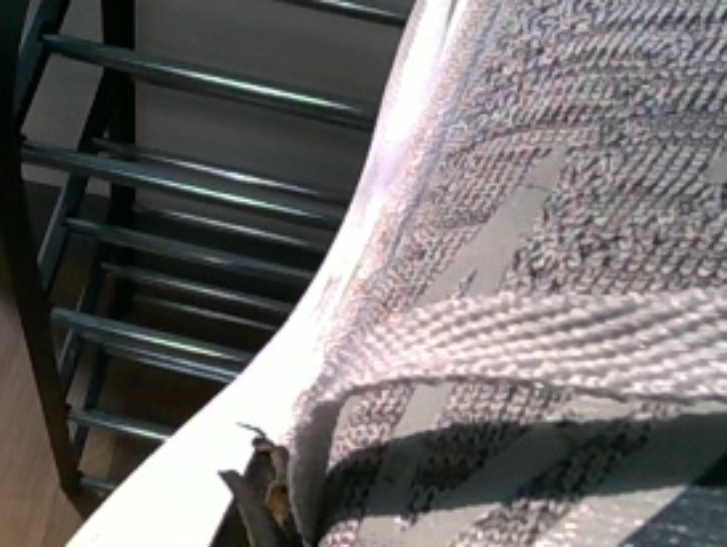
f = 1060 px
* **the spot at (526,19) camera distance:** 115 millimetres
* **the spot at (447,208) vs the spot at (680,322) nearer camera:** the spot at (680,322)
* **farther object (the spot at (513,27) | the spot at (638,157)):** the spot at (513,27)
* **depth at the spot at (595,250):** 86 millimetres
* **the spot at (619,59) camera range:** 102 millimetres
